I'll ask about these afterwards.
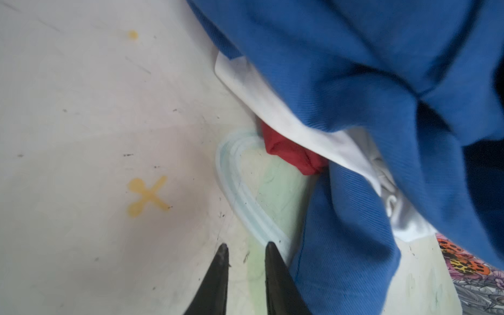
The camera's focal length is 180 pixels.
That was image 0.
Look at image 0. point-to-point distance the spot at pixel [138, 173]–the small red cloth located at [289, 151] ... 0.097 meters
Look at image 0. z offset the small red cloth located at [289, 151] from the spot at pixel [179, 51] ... 0.026 meters
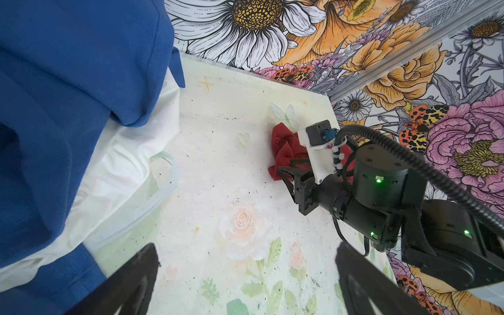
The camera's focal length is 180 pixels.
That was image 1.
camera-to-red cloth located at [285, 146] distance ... 0.436 meters
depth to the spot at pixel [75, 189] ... 0.166 meters
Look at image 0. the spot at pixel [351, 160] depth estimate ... 0.115 meters
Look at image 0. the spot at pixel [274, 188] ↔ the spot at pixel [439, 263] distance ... 0.585 meters
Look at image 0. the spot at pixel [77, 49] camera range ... 0.081 meters
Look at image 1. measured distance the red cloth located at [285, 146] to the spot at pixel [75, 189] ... 0.365 meters
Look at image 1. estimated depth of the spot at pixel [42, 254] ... 0.167 meters
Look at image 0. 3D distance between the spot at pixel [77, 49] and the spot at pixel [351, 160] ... 0.155 meters
